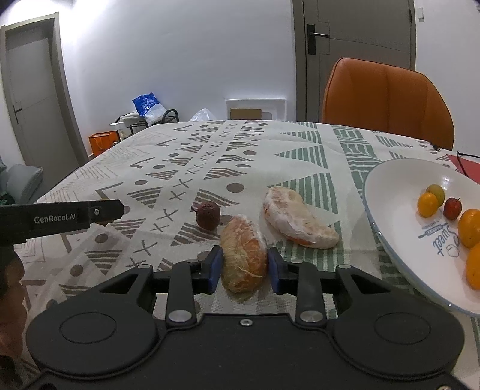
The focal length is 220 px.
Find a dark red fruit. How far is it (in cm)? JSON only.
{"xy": [208, 215], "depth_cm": 19.6}
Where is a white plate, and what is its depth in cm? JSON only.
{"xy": [387, 207], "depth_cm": 18.3}
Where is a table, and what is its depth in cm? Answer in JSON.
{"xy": [270, 144], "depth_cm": 34.3}
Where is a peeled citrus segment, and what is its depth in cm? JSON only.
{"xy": [298, 222], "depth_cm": 17.9}
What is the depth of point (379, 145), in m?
0.325
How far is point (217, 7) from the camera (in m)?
1.188
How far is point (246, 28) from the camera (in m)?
1.266
